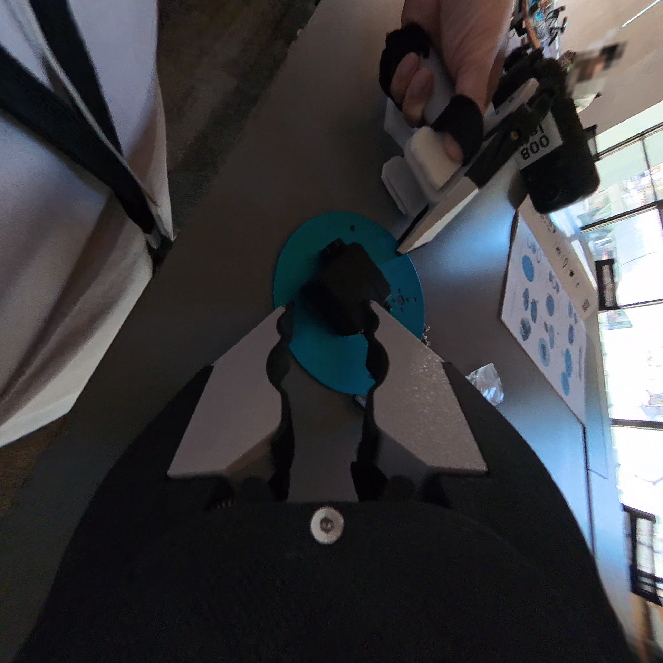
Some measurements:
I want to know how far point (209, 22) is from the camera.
The camera is 55.8 inches from point (209, 22).
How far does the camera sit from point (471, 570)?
The depth is 1.8 inches.
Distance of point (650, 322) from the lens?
Somewhere near 109.3 inches.
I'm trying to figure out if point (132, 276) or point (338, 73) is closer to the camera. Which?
Point (132, 276) is closer to the camera.
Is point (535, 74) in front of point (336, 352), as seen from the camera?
Nope.
